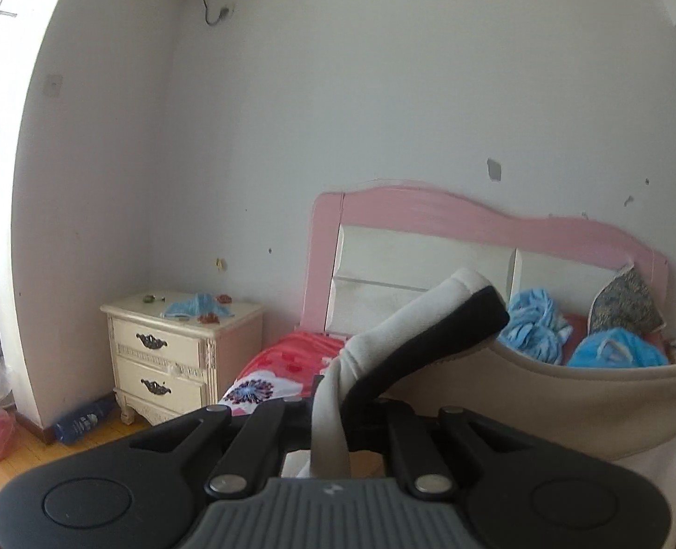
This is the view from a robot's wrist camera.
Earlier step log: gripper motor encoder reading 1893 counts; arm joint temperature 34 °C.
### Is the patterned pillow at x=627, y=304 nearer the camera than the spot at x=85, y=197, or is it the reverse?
the patterned pillow at x=627, y=304

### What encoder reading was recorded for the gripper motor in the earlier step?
1893 counts

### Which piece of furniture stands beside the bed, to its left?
A cream nightstand with two drawers

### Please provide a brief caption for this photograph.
A gripper holding fabric in a bedroom

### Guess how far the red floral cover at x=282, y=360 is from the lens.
101.2 cm

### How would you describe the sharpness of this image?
Somewhat soft and hazy

